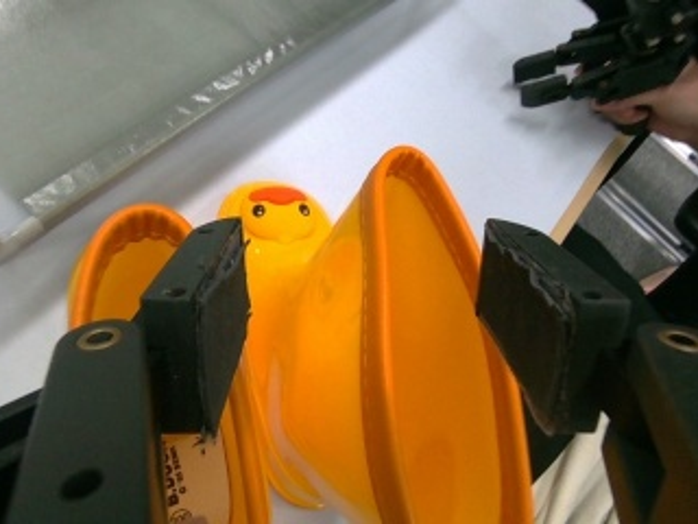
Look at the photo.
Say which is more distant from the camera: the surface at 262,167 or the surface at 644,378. The surface at 262,167 is the farther one.
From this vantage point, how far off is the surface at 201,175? Maybe 34.5 centimeters.
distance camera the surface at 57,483 Its depth is about 4.9 centimeters.
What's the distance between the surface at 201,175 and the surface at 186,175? It comes to 1.1 centimeters.
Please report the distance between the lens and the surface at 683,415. Roughly 5.8 centimeters from the viewpoint.
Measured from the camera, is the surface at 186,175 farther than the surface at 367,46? No
